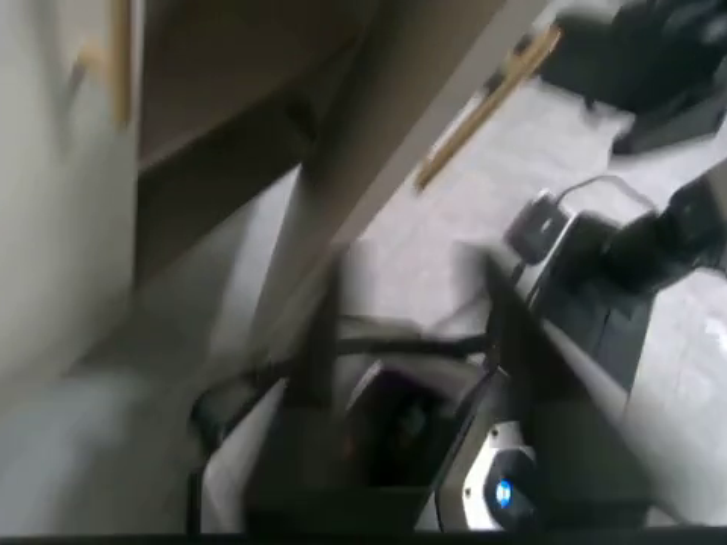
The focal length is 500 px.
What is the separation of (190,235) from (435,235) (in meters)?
0.562

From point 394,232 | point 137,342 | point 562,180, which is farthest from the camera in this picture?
point 562,180

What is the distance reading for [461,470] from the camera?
1.312ft

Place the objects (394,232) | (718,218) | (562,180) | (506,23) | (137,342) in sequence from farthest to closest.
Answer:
(562,180) → (394,232) → (137,342) → (718,218) → (506,23)

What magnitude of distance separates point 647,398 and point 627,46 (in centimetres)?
122.7

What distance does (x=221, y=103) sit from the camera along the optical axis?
1.664ft

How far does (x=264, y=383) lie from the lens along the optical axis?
0.593 metres

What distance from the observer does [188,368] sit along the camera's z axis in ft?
2.532

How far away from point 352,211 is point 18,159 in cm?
20.5

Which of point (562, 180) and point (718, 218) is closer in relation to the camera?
point (718, 218)

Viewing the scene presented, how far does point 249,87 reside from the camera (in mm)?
530

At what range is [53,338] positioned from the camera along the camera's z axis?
52.1cm

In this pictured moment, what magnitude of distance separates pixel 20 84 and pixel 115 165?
0.138 m

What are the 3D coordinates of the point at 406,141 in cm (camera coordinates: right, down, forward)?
(2.6, -7.8, 29.5)

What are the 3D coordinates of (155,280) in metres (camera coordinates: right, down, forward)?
(-0.331, 0.013, 0.796)

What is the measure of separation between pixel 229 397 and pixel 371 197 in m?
0.355

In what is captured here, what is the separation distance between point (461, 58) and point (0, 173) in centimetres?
26.0

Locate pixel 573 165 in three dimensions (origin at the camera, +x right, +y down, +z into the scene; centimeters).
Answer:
(64.4, -32.8, 149.2)

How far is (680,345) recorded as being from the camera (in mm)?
1378

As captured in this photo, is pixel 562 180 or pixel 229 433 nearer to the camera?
pixel 229 433

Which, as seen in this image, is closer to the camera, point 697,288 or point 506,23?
point 506,23

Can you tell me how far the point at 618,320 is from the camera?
53.5cm

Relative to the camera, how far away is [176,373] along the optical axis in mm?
760
